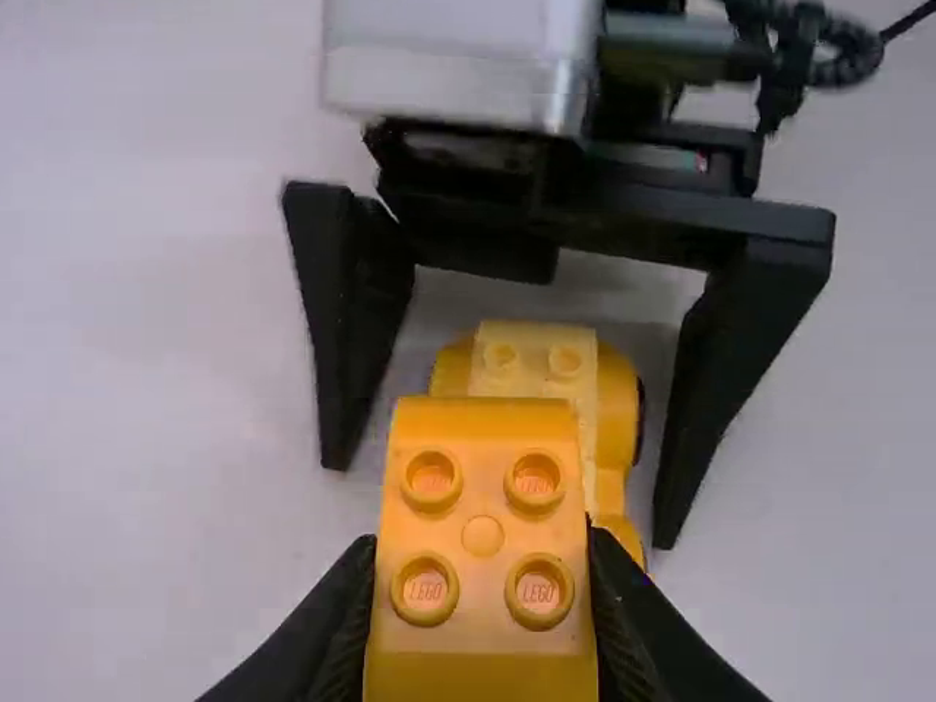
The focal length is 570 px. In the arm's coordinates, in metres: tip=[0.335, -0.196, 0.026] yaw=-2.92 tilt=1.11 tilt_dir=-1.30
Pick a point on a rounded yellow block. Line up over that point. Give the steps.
Rounded yellow block: pixel (483, 505)
Spot straight below the gripper: (483, 563)
Offset right in the picture ≈ 0.001 m
Offset up in the picture ≈ 0.005 m
Picture right, in the arm's axes = (cos(yaw), sin(yaw)) = (cos(-2.92), sin(-2.92)) = (-0.976, -0.220)
Picture up, in the arm's axes = (-sin(yaw), cos(yaw)) = (0.220, -0.976)
Move = offset right × picture right + offset up × picture up = 0.001 × (-0.976, -0.220) + 0.005 × (0.220, -0.976) = (0.000, -0.005) m
New position = tip + move = (0.335, -0.196) + (0.000, -0.005) = (0.335, -0.201) m
Distance to move = √(0.000² + (-0.005)²) = 0.005 m
Already lined up (within 0.02 m)? 0.005 < 0.02, so yes
